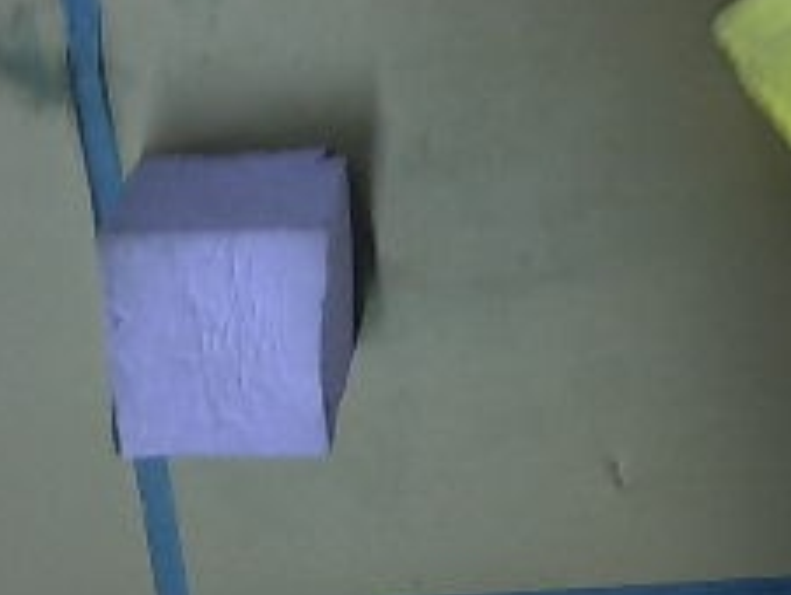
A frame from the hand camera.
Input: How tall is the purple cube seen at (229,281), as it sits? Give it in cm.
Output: 6.0
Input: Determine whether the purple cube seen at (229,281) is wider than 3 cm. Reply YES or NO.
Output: YES.
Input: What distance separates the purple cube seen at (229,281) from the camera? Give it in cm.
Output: 39.6
